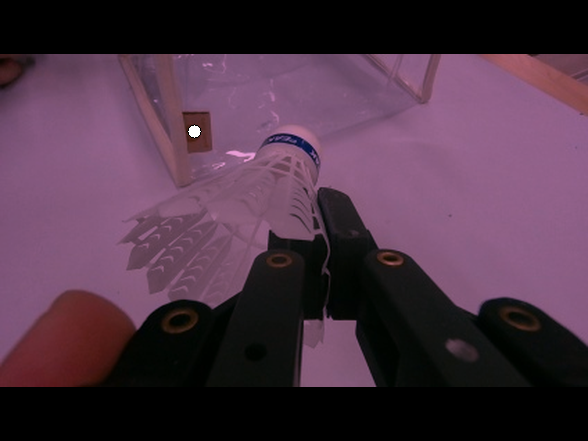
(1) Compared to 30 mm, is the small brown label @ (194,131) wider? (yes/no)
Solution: No.
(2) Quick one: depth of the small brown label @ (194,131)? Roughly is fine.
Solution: I'd estimate 203 mm.
